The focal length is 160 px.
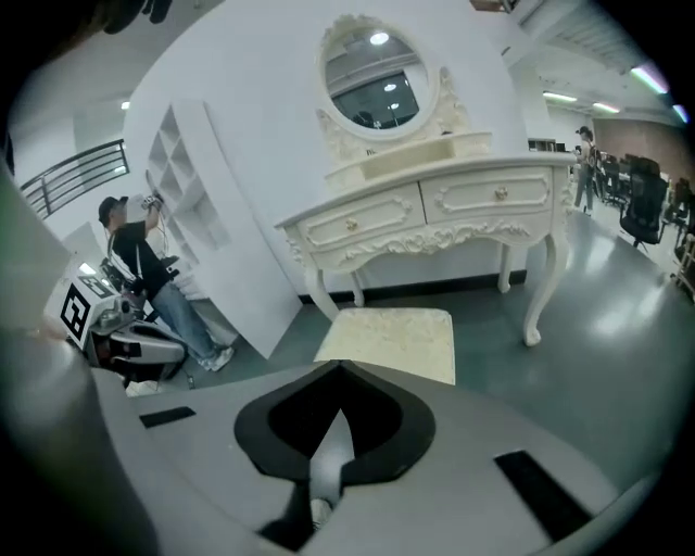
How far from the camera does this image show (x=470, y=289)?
90.3cm

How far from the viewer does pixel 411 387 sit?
0.065 metres

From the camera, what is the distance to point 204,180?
2.285ft

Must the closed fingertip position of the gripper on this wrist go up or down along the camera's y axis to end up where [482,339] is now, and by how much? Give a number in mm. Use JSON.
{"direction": "down", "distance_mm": 276}

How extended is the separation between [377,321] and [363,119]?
79.2cm

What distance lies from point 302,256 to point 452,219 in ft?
1.582

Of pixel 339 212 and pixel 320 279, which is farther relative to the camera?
pixel 320 279

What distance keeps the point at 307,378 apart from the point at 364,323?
1.218 feet

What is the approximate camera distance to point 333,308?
714 mm

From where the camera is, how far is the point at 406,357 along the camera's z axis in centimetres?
31.8

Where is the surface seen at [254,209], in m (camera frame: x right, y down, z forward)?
(-0.596, -0.417, 0.949)

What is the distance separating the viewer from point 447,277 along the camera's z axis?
0.909 meters

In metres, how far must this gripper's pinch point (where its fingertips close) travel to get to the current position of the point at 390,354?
0.286

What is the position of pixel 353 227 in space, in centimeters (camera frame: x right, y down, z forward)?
(2.0, -12.9, 45.2)

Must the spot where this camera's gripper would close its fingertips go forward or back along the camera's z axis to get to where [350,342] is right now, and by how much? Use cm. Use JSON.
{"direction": "forward", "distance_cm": 30.0}

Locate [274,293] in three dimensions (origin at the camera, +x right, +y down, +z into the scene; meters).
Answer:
(-0.509, 0.145, 1.099)

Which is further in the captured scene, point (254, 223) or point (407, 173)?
point (254, 223)

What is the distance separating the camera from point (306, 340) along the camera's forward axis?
1.006m

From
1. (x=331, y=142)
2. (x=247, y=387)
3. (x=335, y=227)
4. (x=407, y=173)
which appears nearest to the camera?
(x=247, y=387)

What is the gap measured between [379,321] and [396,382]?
362mm

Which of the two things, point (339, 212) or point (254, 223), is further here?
point (254, 223)

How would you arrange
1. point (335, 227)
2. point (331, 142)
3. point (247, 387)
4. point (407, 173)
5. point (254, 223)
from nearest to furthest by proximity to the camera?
point (247, 387) → point (407, 173) → point (335, 227) → point (331, 142) → point (254, 223)

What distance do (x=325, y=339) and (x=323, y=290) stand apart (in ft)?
0.803

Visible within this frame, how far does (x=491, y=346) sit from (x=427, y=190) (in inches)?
30.68

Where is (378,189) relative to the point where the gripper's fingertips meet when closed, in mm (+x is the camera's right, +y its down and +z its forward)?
(88, -264, 279)

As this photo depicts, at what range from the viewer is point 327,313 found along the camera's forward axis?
0.710 metres

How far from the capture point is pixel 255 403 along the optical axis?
51 millimetres
